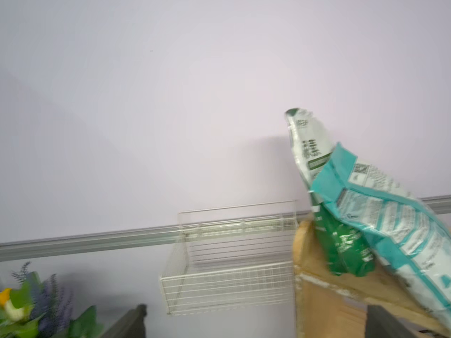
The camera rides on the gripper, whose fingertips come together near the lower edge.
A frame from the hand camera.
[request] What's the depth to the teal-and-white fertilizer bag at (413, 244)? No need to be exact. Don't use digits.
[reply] nine inches
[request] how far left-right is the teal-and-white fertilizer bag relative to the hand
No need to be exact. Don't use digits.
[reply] six inches right
